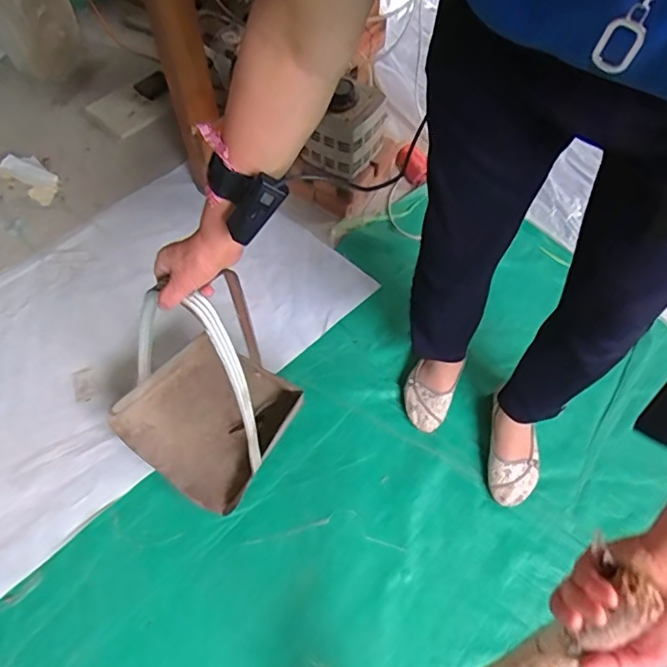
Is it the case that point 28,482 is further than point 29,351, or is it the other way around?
point 29,351

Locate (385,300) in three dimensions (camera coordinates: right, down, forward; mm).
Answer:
(123, -79, 1249)

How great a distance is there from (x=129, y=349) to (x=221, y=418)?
308 mm

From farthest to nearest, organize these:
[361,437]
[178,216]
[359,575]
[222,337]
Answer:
[178,216] → [361,437] → [359,575] → [222,337]

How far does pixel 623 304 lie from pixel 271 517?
69.7cm

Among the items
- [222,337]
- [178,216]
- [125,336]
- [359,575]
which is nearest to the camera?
[222,337]

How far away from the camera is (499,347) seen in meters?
1.207

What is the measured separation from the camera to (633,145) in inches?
22.40

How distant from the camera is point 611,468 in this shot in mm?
1057

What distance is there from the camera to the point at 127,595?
92.7 centimetres

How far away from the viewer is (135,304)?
1243 mm

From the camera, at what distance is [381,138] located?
131.6cm

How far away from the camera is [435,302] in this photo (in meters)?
0.788

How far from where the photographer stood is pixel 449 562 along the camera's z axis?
3.196ft

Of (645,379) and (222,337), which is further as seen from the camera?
(645,379)

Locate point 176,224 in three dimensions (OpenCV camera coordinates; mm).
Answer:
(-410, -284, 1374)

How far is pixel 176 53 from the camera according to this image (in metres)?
1.005

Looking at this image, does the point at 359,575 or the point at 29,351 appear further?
the point at 29,351

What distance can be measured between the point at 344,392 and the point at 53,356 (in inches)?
25.24

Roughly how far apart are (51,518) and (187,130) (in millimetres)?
851

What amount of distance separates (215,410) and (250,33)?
731mm

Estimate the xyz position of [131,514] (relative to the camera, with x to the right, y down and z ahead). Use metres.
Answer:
(-0.377, 0.337, 0.985)

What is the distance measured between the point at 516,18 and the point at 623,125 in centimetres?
30.4
